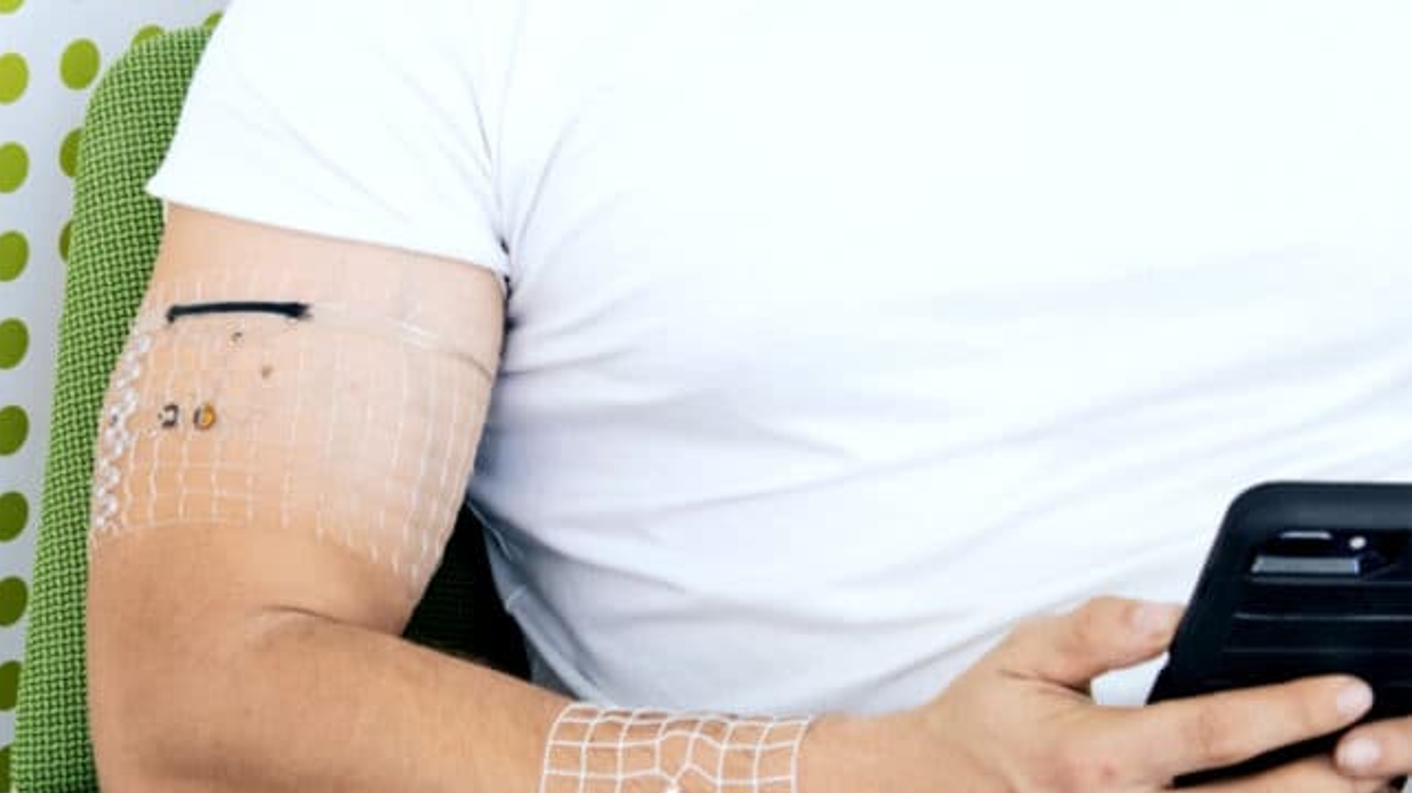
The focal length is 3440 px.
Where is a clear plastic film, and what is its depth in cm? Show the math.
Pixel: (298, 415)
Endpoints: (104, 419), (483, 410)
Apparent size = sqrt((483 - 104)^2 + (419 - 410)^2) = 379 px
Actual size: about 12.5 cm
Distance from the camera = focal length * actual size / apparent size = 3440 * 12.5 / 379 = 113.5 cm
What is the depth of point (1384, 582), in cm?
101.1
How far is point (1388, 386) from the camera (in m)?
1.179
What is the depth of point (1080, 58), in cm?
114.8
